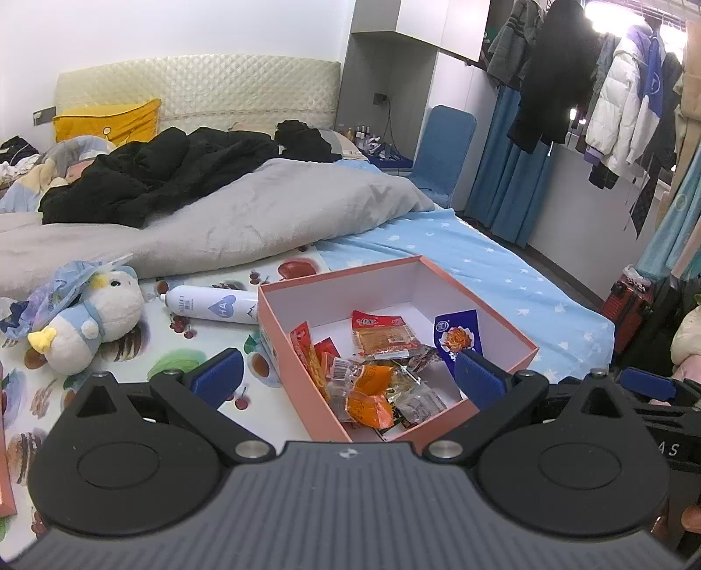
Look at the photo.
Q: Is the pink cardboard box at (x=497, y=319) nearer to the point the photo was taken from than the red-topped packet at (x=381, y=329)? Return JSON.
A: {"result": true}
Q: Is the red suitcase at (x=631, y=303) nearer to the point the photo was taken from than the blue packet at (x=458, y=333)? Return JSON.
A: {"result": false}
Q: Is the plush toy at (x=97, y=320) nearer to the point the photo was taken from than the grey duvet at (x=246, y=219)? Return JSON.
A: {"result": true}
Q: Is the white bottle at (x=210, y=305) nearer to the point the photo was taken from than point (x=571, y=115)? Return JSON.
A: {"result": true}
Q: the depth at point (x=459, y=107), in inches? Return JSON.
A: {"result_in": 77.2}
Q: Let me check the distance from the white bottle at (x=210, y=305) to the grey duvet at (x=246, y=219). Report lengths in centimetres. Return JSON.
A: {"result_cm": 27.7}
